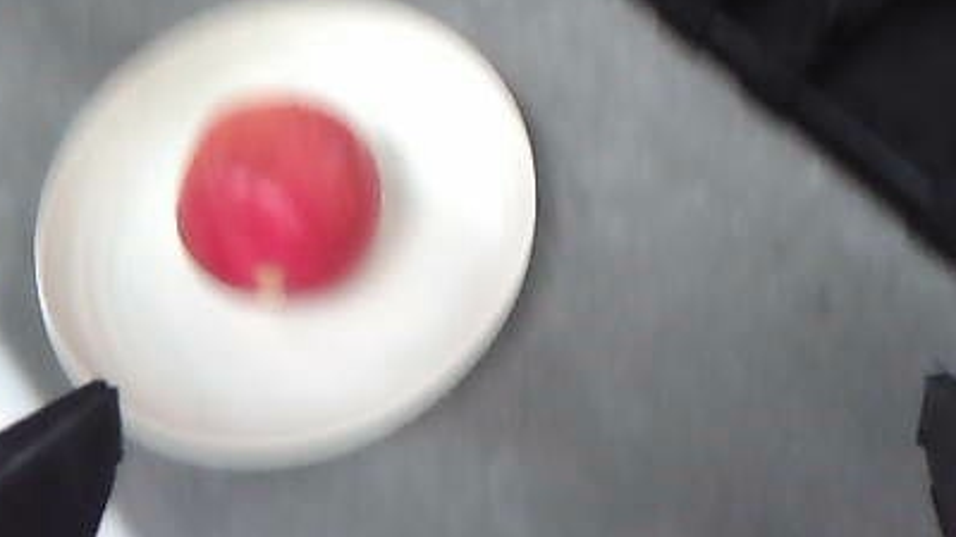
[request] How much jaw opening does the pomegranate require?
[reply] roughly 7.3 centimeters
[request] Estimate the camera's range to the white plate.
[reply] roughly 44.4 centimeters
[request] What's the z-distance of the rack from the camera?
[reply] roughly 48.3 centimeters
